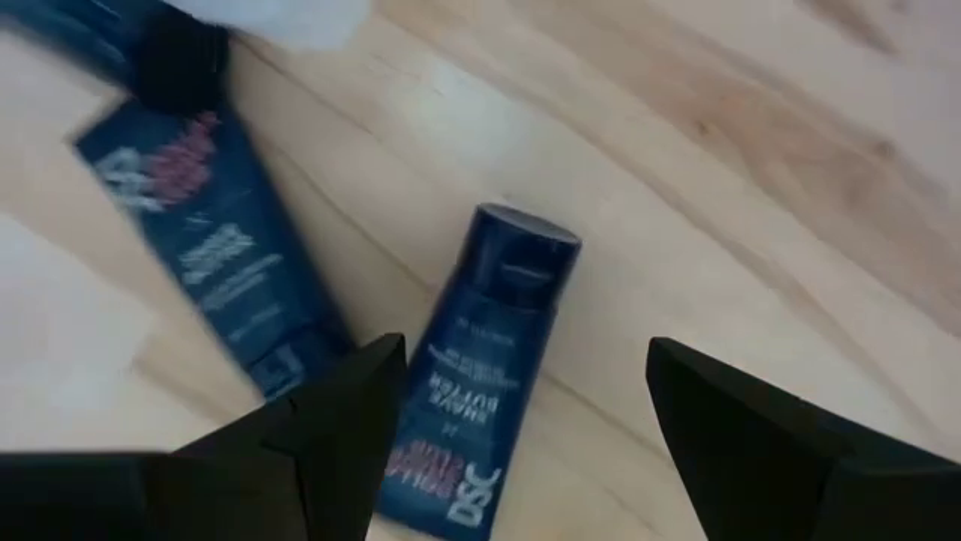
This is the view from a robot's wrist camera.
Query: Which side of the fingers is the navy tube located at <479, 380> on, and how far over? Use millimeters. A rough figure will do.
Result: left by 11 millimeters
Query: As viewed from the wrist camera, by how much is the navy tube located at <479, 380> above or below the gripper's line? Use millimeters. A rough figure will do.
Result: down by 8 millimeters
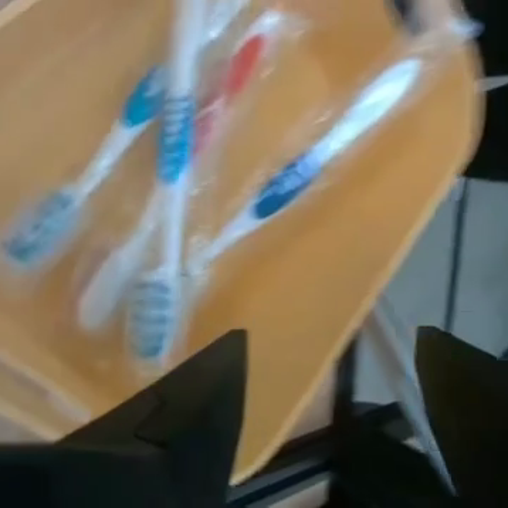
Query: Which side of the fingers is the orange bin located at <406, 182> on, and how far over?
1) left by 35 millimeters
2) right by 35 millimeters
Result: 2) right by 35 millimeters
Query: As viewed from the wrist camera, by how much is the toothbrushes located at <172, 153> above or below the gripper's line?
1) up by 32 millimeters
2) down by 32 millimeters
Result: 1) up by 32 millimeters
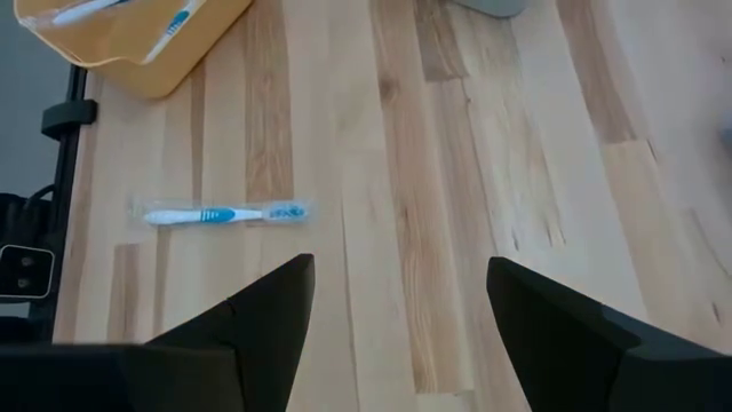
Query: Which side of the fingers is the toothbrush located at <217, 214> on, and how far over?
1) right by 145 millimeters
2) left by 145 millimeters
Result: 2) left by 145 millimeters
